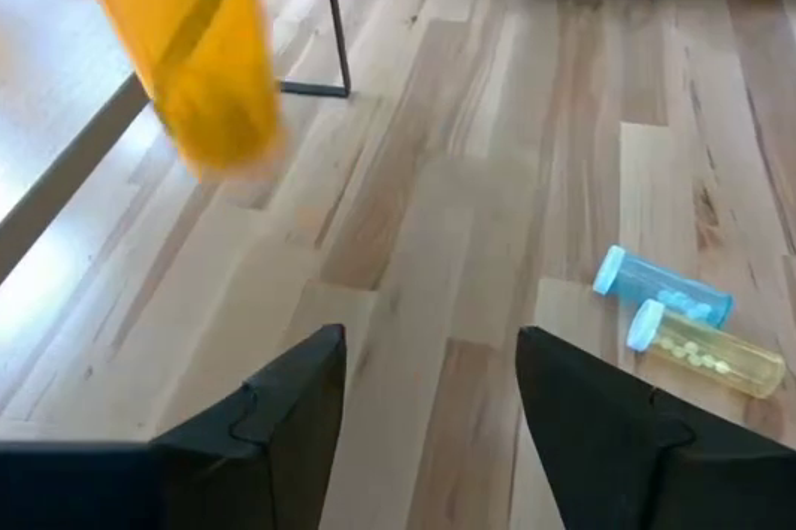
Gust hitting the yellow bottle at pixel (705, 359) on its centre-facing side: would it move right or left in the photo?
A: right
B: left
A
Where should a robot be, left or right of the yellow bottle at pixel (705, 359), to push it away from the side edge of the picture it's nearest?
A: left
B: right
B
